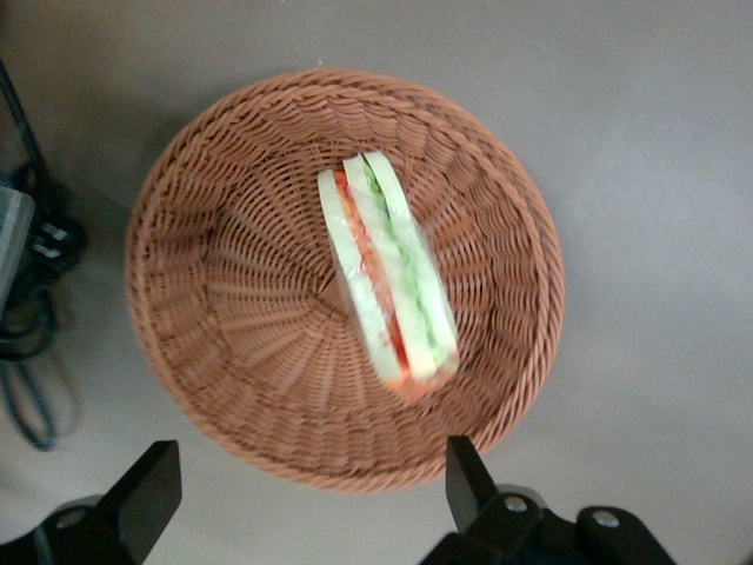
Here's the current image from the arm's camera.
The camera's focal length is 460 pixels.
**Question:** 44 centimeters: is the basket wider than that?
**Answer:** no

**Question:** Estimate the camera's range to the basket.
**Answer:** roughly 36.7 centimeters

